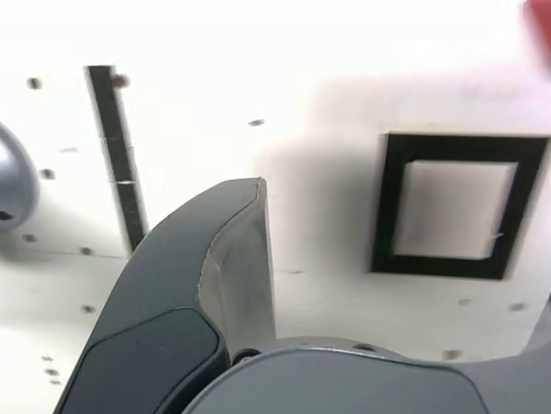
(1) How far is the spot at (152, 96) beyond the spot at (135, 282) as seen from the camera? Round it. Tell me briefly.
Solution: Roughly 17 centimeters.
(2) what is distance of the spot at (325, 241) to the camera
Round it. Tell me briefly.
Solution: Close to 29 centimeters.
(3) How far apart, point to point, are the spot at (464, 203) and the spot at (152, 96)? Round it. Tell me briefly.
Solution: approx 21 centimeters
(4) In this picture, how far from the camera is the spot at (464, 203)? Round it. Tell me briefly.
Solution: 26 centimeters or so.
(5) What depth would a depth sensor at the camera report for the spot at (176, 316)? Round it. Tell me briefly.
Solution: About 7 centimeters.
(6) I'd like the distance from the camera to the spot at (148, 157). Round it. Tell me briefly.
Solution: I'd say 27 centimeters.
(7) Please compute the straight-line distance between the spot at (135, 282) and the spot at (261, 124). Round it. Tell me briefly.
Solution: 19 centimeters or so.
